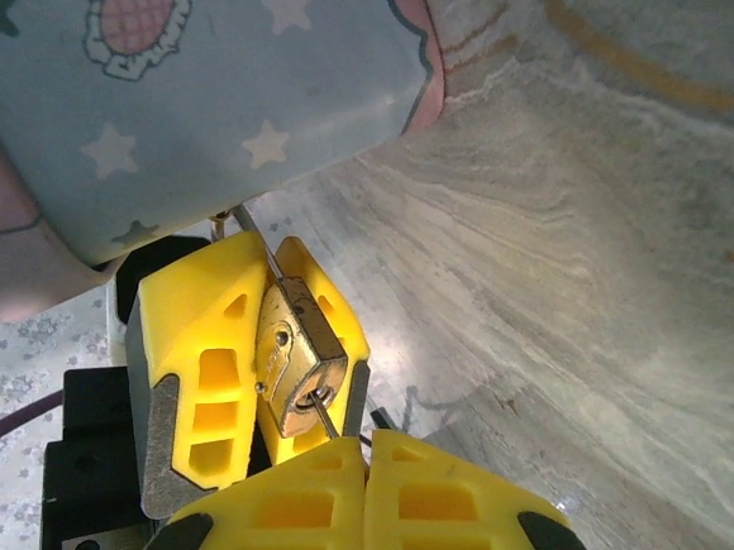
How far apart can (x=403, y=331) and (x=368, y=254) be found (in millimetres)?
34

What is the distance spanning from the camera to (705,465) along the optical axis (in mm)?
58

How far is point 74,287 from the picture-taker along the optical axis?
0.239 feet

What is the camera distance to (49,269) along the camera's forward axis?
68mm

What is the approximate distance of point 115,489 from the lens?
0.461 ft

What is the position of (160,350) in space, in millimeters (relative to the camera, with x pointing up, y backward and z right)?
(-17, -113, -48)

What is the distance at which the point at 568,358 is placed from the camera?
0.253ft

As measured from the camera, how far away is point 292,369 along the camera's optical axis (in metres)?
0.109

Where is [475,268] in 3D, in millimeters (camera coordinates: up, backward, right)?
(1, -98, 21)

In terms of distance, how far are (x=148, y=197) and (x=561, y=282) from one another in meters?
0.059

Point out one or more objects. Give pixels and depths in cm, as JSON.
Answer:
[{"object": "key", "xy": [323, 414], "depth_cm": 11.7}, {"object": "padlock", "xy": [294, 374], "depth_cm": 10.9}, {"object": "blue tin", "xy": [205, 84], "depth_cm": 6.4}]

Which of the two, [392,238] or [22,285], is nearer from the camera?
[22,285]

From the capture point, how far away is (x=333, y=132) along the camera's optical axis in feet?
0.242

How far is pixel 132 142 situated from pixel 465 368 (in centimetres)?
10.3

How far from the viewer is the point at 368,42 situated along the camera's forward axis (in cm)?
7.0

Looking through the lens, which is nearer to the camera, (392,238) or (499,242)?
(499,242)

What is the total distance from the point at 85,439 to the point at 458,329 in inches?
4.60

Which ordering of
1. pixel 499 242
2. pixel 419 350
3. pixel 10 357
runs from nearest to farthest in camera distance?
pixel 499 242 < pixel 419 350 < pixel 10 357
